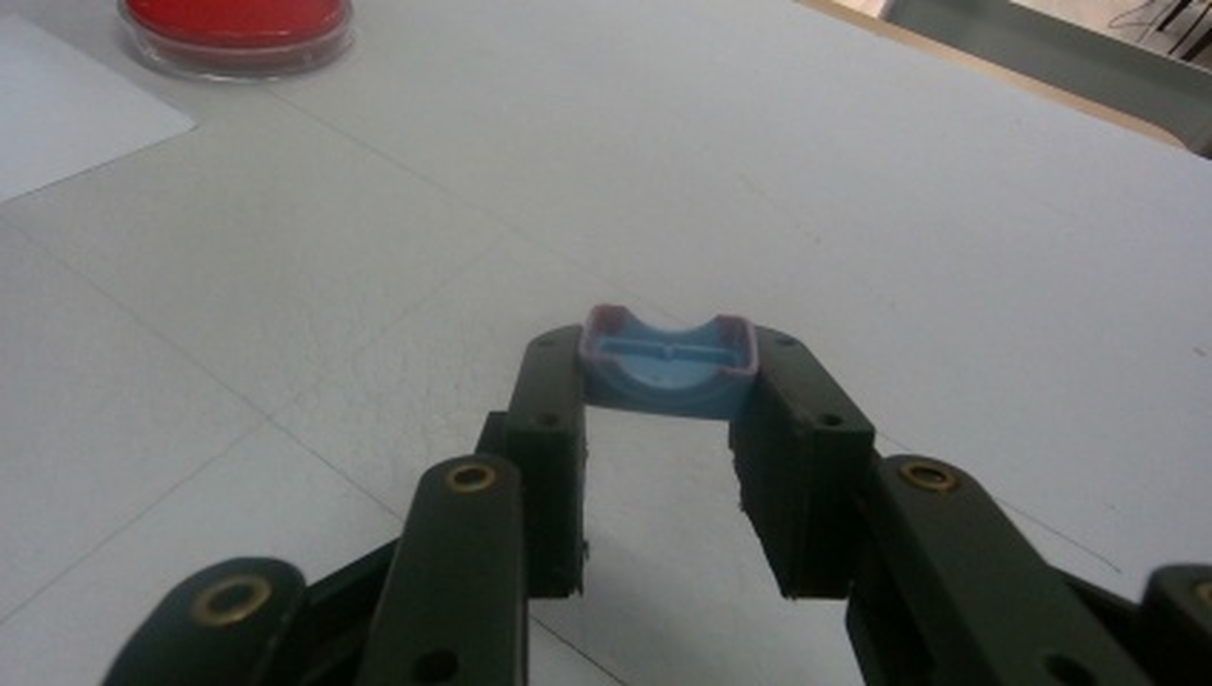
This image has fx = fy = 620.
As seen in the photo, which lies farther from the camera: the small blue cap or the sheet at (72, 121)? In terms of distance to the camera, between the small blue cap and the sheet the larger belongs to the sheet.
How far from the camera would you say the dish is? Relative to the camera, the dish sits at a depth of 8.7 inches.
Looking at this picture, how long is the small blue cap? Taking its longest dimension, the small blue cap measures about 0.9 inches.
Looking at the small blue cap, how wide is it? The small blue cap is approximately 0.4 inches in width.
